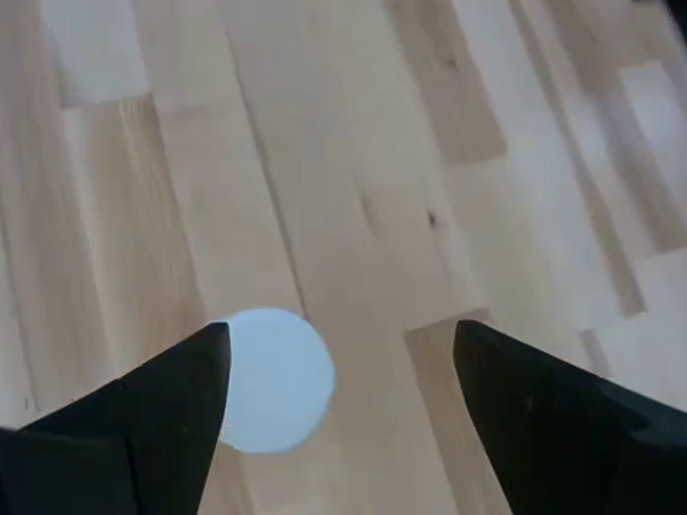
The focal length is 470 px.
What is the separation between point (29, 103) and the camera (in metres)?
0.21

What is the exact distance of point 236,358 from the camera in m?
0.14

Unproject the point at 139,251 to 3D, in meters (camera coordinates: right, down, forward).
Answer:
(-0.094, -0.003, 0.206)

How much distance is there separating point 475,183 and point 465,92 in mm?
54

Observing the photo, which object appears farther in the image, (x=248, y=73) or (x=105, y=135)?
(x=248, y=73)

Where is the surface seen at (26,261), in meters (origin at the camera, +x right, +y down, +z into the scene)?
(-0.141, 0.002, 0.194)

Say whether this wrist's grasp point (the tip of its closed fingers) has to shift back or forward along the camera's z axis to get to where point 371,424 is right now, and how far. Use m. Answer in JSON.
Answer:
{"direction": "forward", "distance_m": 0.102}

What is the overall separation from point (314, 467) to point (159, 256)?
11.8 centimetres

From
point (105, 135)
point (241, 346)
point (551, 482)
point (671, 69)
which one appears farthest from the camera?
point (671, 69)

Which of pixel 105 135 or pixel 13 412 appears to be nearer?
pixel 13 412

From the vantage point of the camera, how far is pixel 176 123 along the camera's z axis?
0.22 metres

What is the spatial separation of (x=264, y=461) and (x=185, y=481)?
0.436 feet

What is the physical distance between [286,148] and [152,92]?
0.07 metres

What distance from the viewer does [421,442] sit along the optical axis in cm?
21.5

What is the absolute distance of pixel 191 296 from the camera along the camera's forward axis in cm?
20.7

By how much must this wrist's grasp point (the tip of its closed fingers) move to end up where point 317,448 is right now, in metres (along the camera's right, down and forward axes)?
(-0.013, 0.065, 0.095)

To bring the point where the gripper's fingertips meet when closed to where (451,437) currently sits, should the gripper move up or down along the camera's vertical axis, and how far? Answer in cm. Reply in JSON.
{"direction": "down", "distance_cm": 6.4}

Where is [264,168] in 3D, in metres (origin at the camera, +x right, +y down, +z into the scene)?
(-0.040, -0.044, 0.228)

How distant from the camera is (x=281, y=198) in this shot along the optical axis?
0.23m

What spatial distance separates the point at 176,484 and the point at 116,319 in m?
0.15

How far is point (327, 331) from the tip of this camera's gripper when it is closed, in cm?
10.9

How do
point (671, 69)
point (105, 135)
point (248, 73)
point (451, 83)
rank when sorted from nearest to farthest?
point (105, 135) < point (248, 73) < point (451, 83) < point (671, 69)

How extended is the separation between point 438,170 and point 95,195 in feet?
0.56

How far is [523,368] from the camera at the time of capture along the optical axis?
83 millimetres

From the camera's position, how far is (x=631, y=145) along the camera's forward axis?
0.916 feet

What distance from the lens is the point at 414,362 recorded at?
223 mm

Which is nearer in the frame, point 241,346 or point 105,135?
point 241,346
